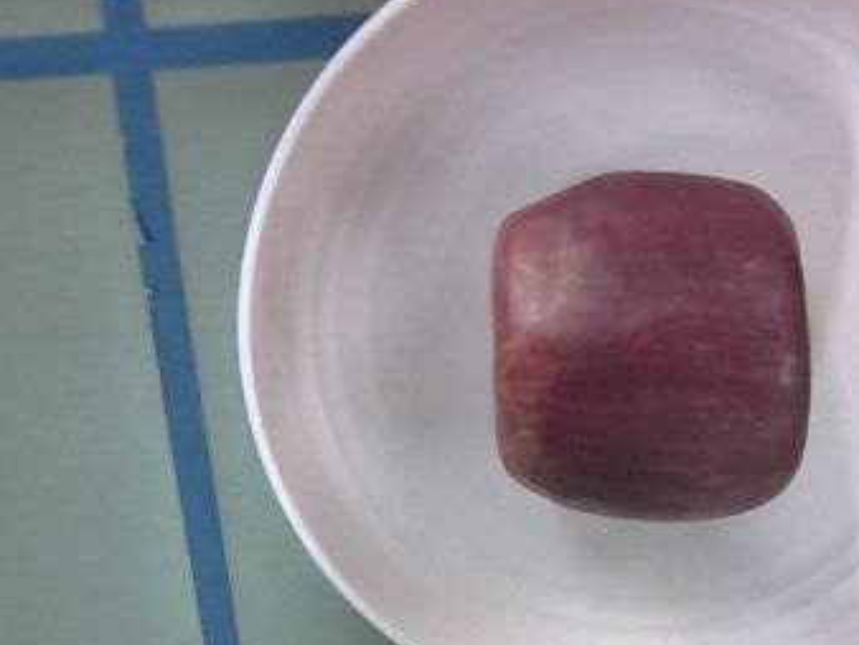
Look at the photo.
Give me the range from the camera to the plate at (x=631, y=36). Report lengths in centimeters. 27.5 cm
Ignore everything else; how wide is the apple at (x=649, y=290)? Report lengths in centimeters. 6.2 cm
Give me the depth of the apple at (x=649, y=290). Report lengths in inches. 9.0 in
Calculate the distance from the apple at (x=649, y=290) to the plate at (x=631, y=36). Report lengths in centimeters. 8.2 cm
